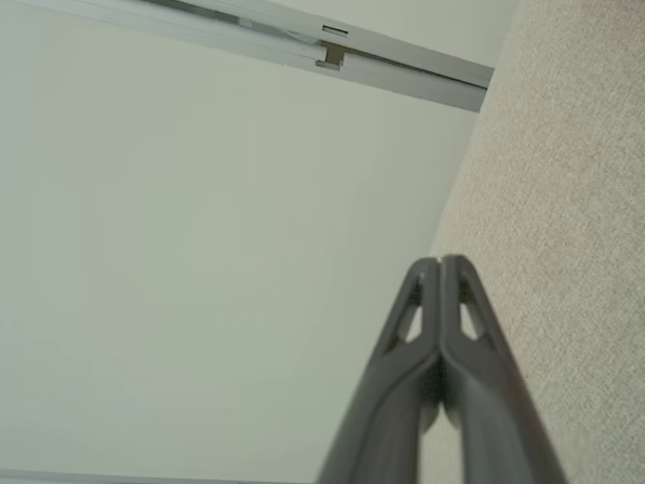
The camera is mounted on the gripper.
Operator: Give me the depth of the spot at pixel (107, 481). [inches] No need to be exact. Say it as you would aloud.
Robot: Forty-nine inches.
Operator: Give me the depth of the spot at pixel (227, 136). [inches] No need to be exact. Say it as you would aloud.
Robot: Thirty-two inches.
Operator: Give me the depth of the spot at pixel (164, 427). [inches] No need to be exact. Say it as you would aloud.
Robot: Forty-five inches.
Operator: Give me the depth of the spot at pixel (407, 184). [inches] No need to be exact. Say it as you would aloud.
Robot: Thirty-four inches.
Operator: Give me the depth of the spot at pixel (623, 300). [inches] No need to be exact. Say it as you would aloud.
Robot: Eight inches.
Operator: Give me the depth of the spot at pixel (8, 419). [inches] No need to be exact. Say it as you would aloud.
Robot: Forty-four inches.
